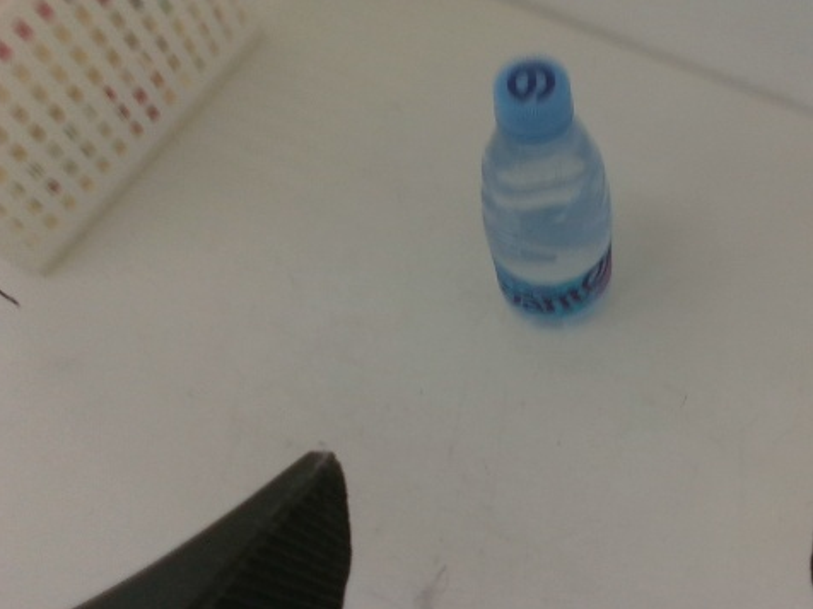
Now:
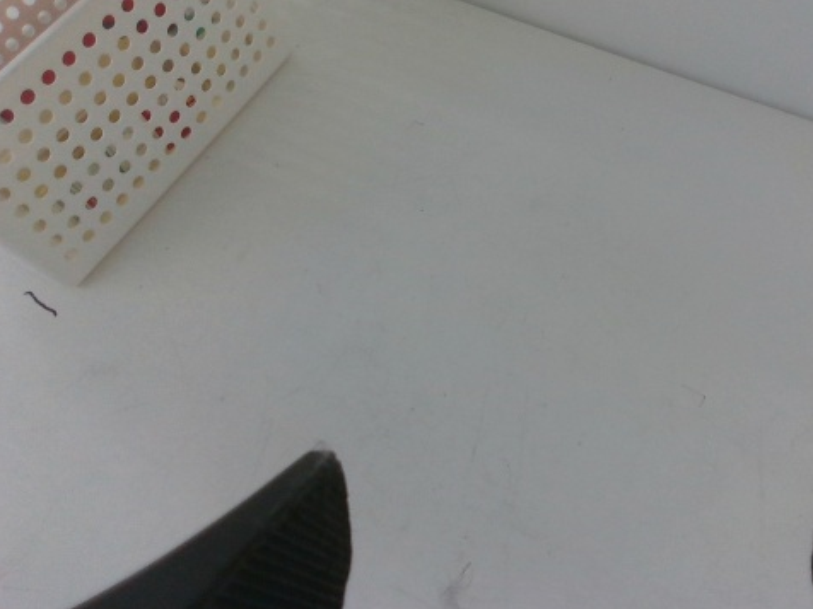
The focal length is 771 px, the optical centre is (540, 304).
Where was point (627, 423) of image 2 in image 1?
[609, 421]
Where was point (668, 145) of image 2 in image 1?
[655, 133]
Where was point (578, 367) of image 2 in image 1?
[559, 362]
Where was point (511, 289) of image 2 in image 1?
[492, 280]
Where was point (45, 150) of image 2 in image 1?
[2, 131]
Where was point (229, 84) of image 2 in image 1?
[199, 60]
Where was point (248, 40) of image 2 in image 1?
[217, 13]
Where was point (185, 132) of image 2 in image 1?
[154, 112]
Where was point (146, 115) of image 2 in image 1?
[111, 95]
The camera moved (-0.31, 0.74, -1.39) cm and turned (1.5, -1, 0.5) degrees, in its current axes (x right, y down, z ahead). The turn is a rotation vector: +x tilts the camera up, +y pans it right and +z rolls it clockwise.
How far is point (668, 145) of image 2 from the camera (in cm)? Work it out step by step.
Match in image 1: (655, 133)
Lens distortion: small
With the camera's turn undone = (655, 133) rotated by (-1.5, 1, -0.5) degrees = (667, 153)
Parallax in y = 153 - 145 = 8 px, too small to triangulate
Depth by eye ≈ 53.9 cm
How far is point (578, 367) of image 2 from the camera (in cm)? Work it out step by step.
Match in image 1: (559, 362)
Lens distortion: small
With the camera's turn undone = (559, 362) rotated by (-1.5, 1, -0.5) degrees = (573, 382)
Parallax in y = 382 - 367 = 15 px
Pixels from centre = 382 - 304 = 78 px
Depth = (focal length × move down - pixels from centre × move ahead) / parallax = (771 × 0.74 - 78 × (-1.39)) / 15 = (570.54 - (-108.42)) / 15 = 678.96 / 15 = 45.3 cm
